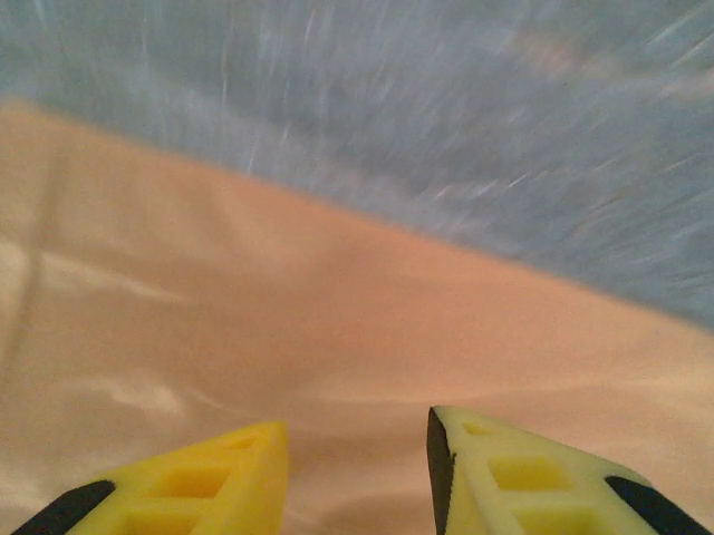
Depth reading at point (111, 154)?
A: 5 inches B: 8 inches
A
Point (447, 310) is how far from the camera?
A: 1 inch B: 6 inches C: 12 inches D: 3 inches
B
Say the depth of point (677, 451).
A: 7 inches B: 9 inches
A
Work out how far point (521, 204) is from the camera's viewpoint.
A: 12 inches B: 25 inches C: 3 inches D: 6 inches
D
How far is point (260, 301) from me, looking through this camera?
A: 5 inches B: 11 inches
A
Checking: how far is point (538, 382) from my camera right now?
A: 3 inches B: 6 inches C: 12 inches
B
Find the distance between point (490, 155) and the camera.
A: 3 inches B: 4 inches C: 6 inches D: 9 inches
C
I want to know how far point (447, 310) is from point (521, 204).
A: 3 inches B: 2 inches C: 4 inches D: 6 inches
B
